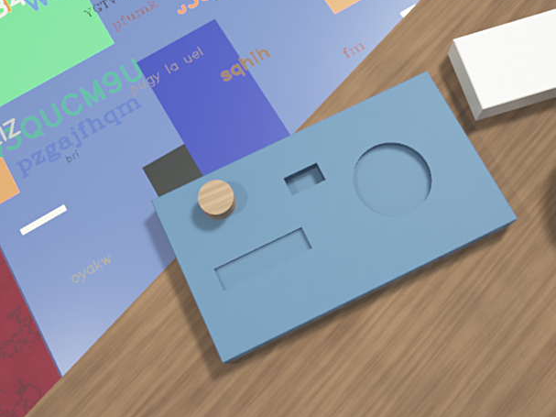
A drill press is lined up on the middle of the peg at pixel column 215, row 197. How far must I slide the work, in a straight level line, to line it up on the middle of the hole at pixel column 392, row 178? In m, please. 0.115
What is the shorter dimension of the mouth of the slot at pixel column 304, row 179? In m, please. 0.014
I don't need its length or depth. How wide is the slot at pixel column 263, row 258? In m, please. 0.015
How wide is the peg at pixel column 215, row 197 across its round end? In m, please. 0.023
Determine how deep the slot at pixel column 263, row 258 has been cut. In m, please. 0.003
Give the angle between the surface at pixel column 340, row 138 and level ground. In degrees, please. 0
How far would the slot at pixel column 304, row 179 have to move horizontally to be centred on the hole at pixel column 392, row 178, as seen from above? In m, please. 0.057
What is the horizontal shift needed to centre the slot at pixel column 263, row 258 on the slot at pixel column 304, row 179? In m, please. 0.059
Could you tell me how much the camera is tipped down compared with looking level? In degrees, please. 75
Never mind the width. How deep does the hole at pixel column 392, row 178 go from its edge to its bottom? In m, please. 0.005
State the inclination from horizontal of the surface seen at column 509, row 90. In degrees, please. 0
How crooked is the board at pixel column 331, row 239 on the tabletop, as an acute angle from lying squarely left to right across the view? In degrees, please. 26
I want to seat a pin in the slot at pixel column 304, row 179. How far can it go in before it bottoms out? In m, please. 0.010
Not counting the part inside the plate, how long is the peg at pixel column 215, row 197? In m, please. 0.014
